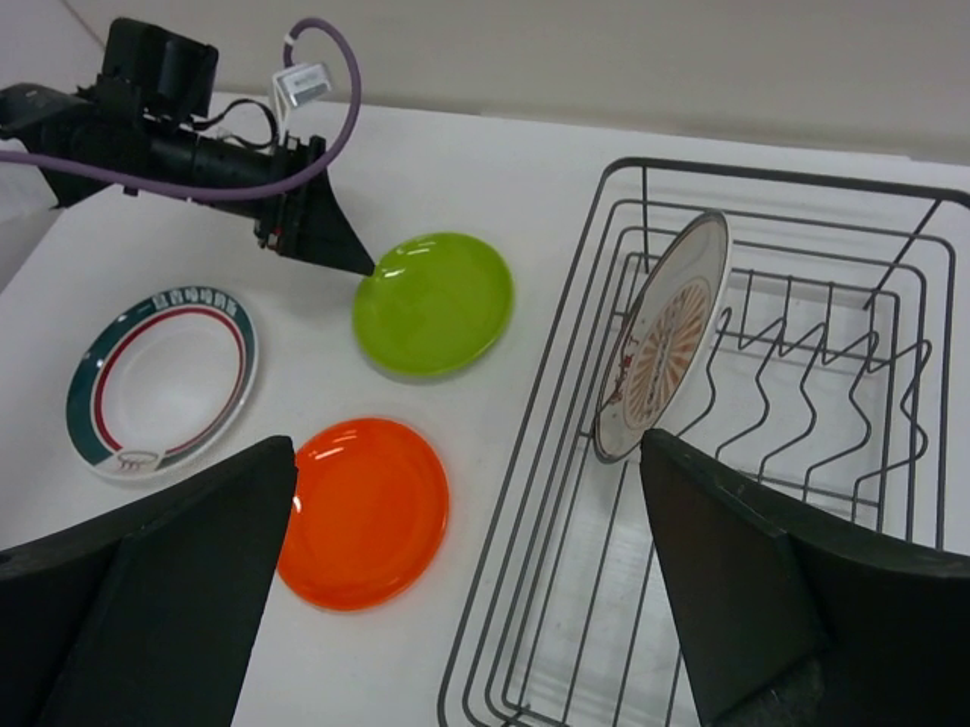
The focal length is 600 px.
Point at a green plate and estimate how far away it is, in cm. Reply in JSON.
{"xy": [432, 306], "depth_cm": 55.2}
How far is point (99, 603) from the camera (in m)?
0.073
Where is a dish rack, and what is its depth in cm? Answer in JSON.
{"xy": [820, 382], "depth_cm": 45.6}
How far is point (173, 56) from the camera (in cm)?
41.7
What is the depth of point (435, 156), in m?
0.642
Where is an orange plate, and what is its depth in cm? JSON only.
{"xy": [369, 515], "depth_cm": 47.5}
